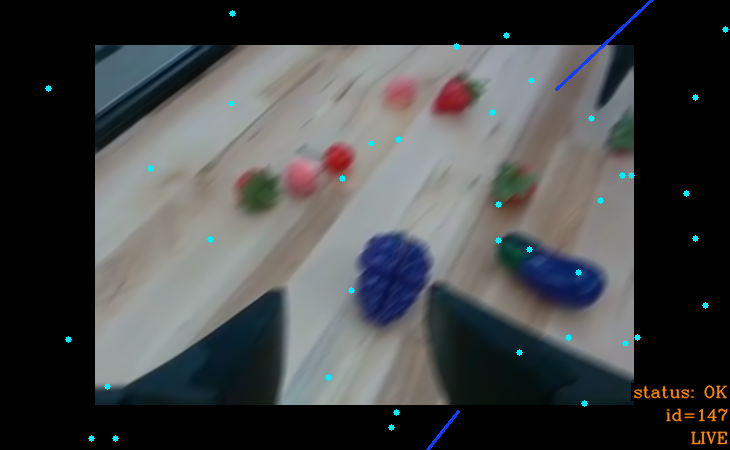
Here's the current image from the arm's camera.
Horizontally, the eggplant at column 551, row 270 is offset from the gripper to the right.
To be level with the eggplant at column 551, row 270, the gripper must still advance 6.9 in.
